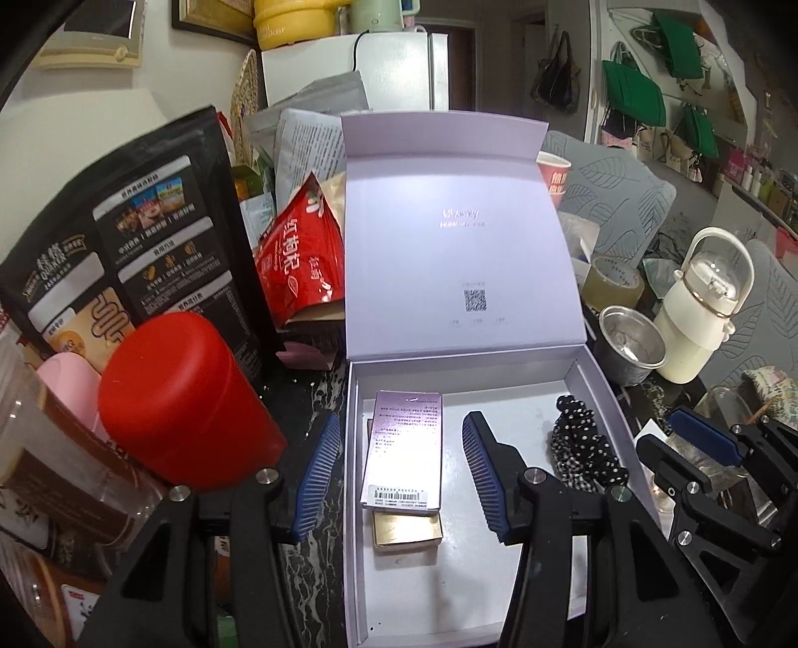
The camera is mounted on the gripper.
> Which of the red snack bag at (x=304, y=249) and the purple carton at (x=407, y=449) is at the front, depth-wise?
The purple carton
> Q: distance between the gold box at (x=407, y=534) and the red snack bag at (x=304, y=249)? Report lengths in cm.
25.2 centimeters
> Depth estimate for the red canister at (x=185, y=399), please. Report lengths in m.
0.124 meters
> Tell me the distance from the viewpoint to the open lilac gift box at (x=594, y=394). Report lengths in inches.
9.3 inches
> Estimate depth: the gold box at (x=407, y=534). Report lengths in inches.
6.5 inches
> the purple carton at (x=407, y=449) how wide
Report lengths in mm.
50 millimeters
